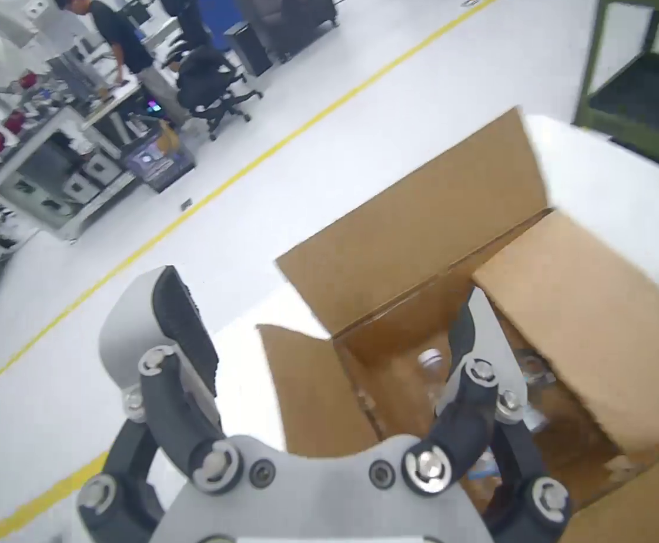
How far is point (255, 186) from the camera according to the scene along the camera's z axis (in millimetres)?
1959

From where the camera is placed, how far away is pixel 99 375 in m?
1.597

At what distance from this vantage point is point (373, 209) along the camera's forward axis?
289 millimetres

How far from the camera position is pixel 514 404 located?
0.249 feet

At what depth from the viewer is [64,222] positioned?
8.584ft

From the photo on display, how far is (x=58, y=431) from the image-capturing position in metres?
1.497

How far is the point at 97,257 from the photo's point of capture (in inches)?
92.52

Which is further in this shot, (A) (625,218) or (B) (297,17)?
(B) (297,17)

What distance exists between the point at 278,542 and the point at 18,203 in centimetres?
373.5

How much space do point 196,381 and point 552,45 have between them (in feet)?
8.191

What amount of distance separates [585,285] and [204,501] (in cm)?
35.0

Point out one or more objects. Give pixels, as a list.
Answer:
- dark green metal rack (647, 80)

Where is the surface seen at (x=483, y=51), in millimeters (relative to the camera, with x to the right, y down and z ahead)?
(1021, -1461, 1794)

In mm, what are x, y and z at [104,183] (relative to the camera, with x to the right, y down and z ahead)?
(-2172, -854, 2582)

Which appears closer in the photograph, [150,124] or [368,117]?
[368,117]

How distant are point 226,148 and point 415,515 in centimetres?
278.6

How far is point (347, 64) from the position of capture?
2.397 metres

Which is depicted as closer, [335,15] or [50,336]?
[50,336]
